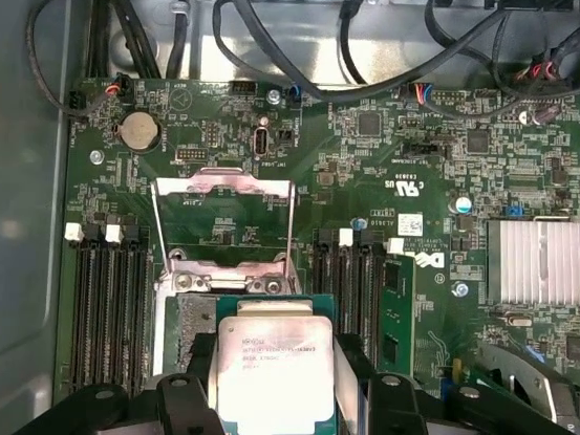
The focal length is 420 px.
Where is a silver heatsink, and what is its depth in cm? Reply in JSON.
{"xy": [537, 257], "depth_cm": 20.5}
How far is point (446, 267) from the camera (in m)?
0.217
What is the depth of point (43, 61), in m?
0.202
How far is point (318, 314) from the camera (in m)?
0.160
